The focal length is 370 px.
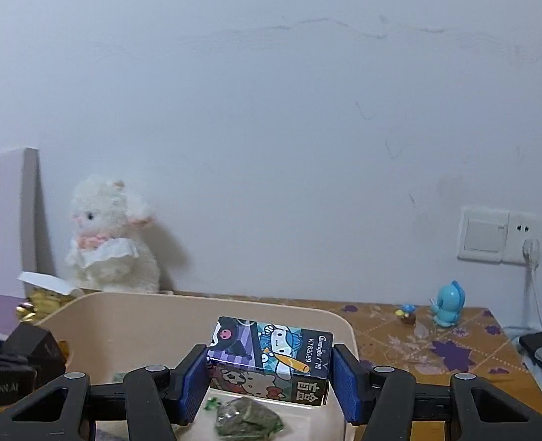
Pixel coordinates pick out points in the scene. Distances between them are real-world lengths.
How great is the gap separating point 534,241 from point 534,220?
3.8 cm

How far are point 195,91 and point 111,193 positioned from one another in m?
0.215

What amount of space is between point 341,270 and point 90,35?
0.638 metres

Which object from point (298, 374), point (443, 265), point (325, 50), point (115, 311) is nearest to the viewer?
point (298, 374)

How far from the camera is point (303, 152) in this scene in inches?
22.95

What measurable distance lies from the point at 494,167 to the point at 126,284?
634mm

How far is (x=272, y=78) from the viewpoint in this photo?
0.560m

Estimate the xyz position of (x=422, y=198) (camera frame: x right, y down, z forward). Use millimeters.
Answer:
(247, -40, 570)

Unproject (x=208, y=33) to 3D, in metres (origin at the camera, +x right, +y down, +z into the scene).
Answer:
(-0.103, -0.313, 0.554)

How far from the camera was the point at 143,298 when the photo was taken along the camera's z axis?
0.380 meters

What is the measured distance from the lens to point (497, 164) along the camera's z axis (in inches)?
20.99

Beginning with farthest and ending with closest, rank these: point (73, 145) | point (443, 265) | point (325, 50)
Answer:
point (73, 145) > point (443, 265) > point (325, 50)

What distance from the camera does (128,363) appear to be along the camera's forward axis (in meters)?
0.401

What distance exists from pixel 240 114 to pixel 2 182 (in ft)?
1.675

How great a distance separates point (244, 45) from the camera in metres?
0.552

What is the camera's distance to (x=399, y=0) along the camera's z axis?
1.622ft

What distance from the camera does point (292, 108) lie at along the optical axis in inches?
22.34

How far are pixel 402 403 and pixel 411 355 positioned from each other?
1.456 feet

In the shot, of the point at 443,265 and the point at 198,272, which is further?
the point at 198,272

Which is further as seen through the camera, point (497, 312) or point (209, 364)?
point (497, 312)

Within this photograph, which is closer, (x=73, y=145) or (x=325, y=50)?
(x=325, y=50)

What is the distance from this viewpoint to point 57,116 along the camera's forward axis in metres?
0.628

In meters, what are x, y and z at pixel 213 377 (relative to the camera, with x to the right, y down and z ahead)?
(-0.021, 0.057, 0.126)
